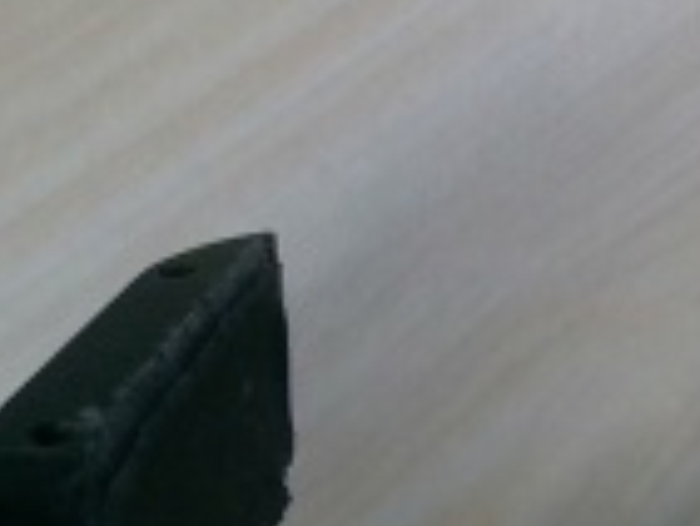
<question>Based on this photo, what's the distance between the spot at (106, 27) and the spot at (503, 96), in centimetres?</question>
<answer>About 6.5 centimetres.</answer>
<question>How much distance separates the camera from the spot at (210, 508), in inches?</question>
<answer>About 3.3 inches.</answer>
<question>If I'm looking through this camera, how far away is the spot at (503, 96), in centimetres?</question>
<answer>About 16.6 centimetres.</answer>
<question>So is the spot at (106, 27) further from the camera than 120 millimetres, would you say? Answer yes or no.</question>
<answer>Yes.</answer>
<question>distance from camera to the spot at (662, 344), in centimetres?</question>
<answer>About 14.9 centimetres.</answer>
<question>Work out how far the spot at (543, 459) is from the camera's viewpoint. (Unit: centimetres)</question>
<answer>About 14.7 centimetres.</answer>
